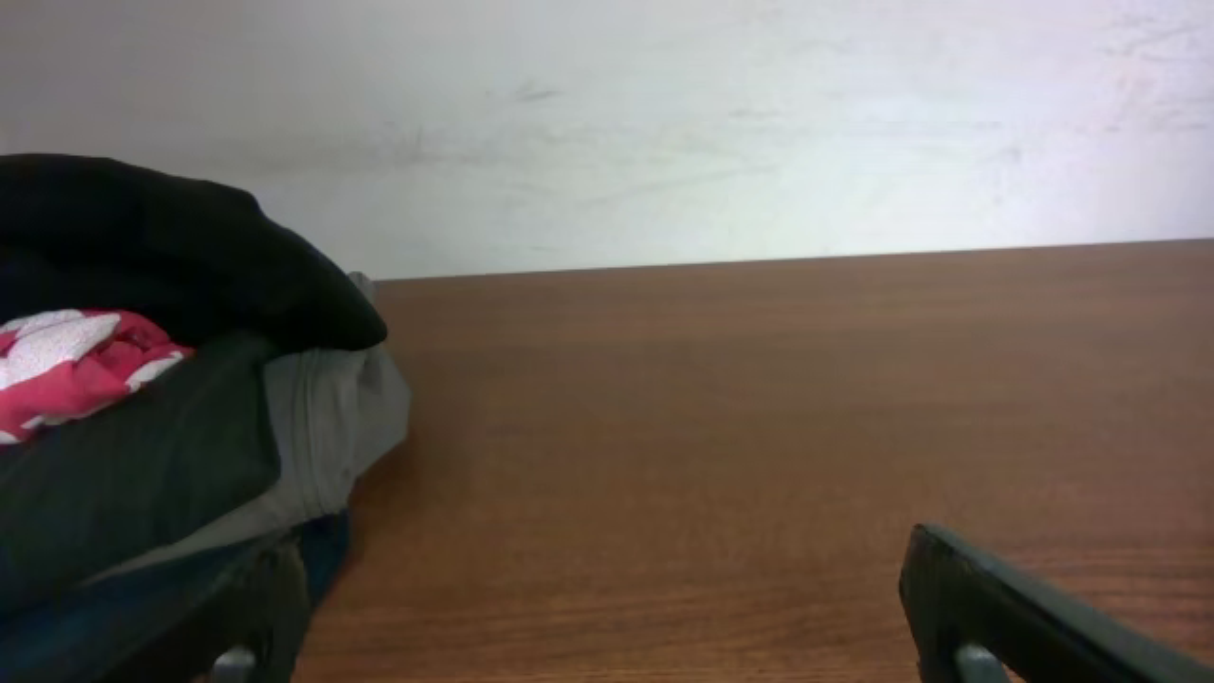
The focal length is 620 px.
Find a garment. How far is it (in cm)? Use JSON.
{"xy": [338, 395], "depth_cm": 31.9}
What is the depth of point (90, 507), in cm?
23.2
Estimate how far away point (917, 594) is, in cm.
9.1
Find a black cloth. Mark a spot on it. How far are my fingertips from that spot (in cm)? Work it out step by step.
Where the fingertips would meet: pixel (603, 560), depth ≈ 9.5 cm
Black cloth: pixel (128, 238), depth ≈ 26.6 cm
Ahead = object depth - fingertip depth = 26.6 - 9.5 = 17.1 cm
Right of the fingertips ≈ -20.9 cm
Down from the fingertips ≈ -7.9 cm
Straight-line distance = √(ahead² + right² + down²) = √(17.1² + (-20.9)² + (-7.9)²) = 28.1 cm
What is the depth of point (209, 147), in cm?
56.8
